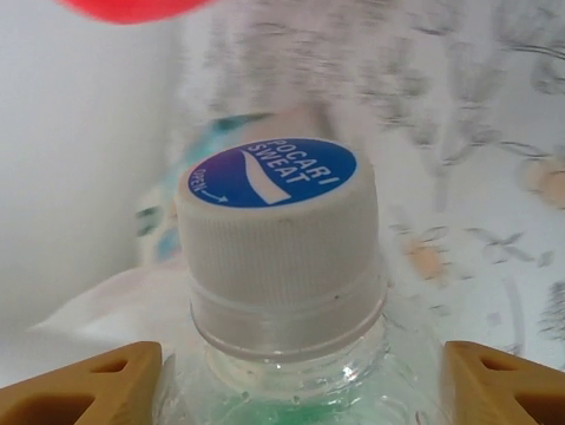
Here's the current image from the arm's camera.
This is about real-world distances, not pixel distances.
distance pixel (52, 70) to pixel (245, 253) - 292mm
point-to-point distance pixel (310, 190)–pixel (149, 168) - 371mm
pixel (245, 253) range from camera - 77mm
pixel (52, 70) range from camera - 309mm
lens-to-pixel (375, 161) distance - 173mm
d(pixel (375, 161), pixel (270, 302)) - 105mm
